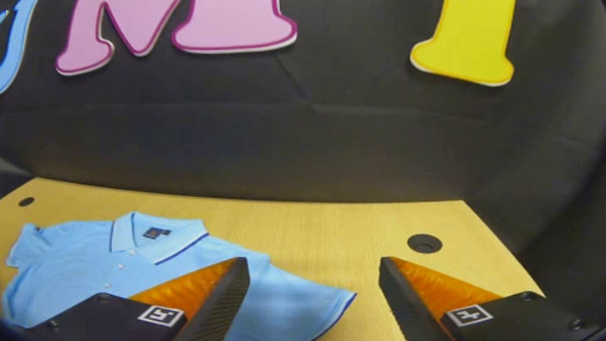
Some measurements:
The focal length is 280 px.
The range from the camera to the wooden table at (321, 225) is 445 mm.
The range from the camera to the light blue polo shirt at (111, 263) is 292 mm.
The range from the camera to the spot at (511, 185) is 479 mm.
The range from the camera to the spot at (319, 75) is 349 mm.
